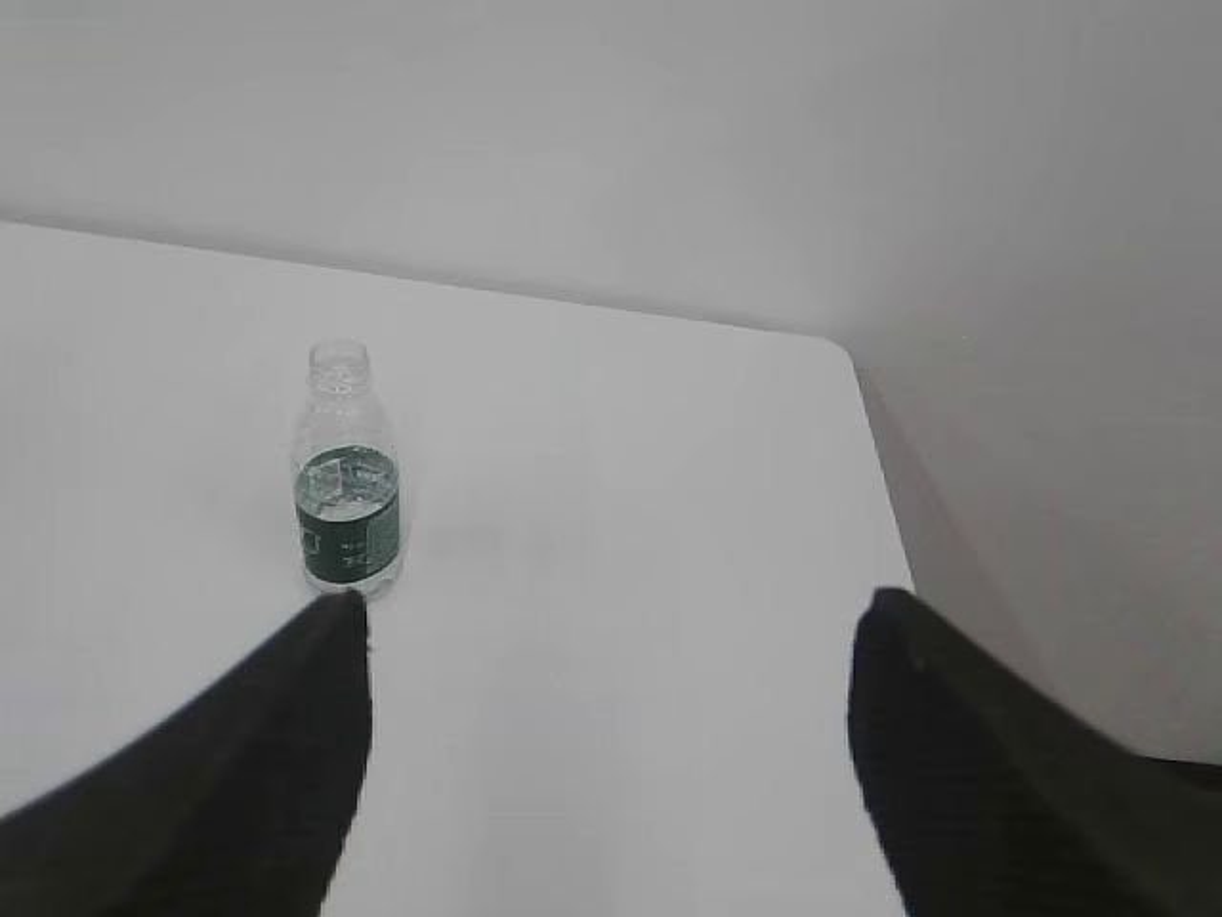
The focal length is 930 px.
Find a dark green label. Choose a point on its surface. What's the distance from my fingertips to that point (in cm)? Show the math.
Where the fingertips would meet: pixel (606, 620), depth ≈ 12.1 cm
Dark green label: pixel (350, 478), depth ≈ 50.9 cm
Forward = object depth − fingertip depth = 50.9 − 12.1 = 38.8 cm
Right of the fingertips ≈ -14.2 cm
Down from the fingertips ≈ 0.4 cm
Total distance = √(forward² + right² + down²) = √(38.8² + (-14.2)² + 0.4²) = 41.3 cm
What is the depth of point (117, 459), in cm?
62.0
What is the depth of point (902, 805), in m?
0.10
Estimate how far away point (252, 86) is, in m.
0.74
